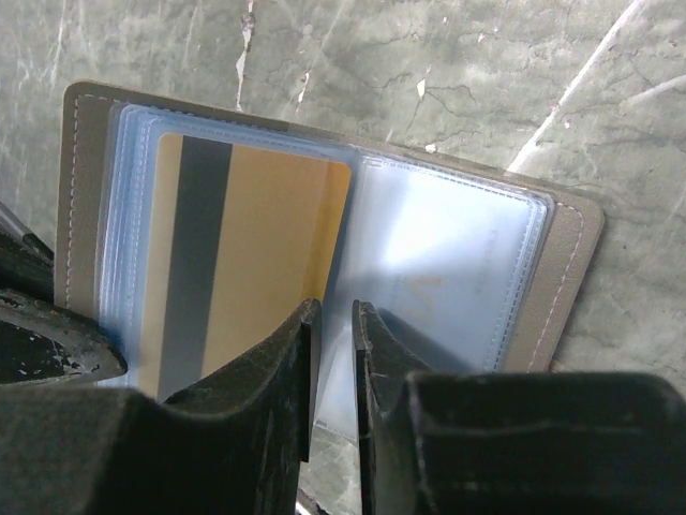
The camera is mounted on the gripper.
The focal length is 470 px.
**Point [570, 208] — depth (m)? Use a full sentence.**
Point [570, 208] appears at a camera distance of 0.112 meters.

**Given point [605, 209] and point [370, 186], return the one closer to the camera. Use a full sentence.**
When point [605, 209] and point [370, 186] are compared by distance to the camera, the closer is point [605, 209].

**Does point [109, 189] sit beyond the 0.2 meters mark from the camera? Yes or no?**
No

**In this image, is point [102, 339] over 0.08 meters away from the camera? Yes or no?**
Yes

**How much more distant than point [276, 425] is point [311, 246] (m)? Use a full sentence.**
The additional distance from the camera to point [311, 246], beyond point [276, 425], is 0.070 meters.

